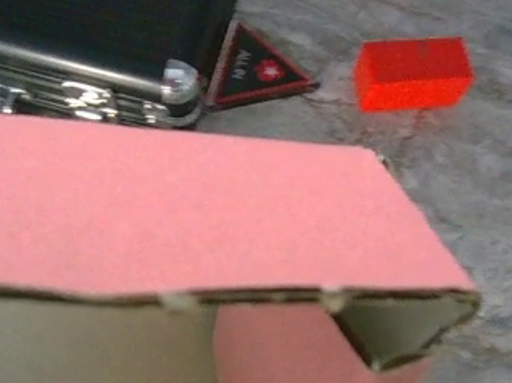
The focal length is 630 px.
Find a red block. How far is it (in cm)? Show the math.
Pixel: (412, 71)
Endpoints: (353, 77), (472, 72)
Size in pixels = sqrt((472 - 353)^2 + (77 - 72)^2) = 119 px
Real size: about 6.7 cm
Depth = focal length * real size / size in pixels = 630 * 6.7 / 119 = 35.5 cm
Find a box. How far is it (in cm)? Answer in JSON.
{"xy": [57, 203], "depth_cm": 5.6}
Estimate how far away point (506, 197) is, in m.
0.365
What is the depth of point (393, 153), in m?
0.368
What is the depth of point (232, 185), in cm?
6.2
